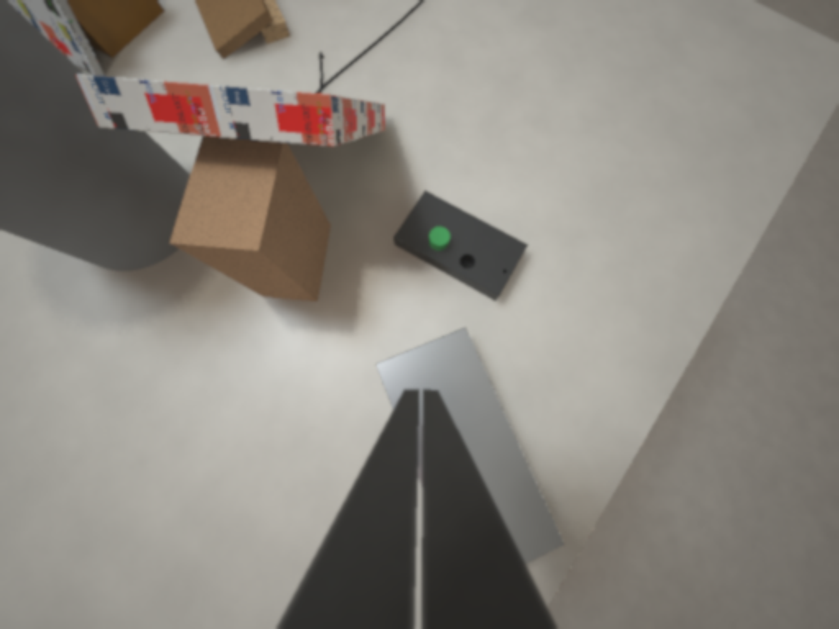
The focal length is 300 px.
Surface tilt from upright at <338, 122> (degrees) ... 0
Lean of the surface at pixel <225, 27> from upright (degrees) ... 74
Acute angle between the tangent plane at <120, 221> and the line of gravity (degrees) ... 0
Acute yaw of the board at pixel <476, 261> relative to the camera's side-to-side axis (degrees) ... 31
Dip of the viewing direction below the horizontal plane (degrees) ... 77
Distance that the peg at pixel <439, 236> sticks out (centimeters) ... 1
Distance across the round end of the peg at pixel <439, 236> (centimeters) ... 2
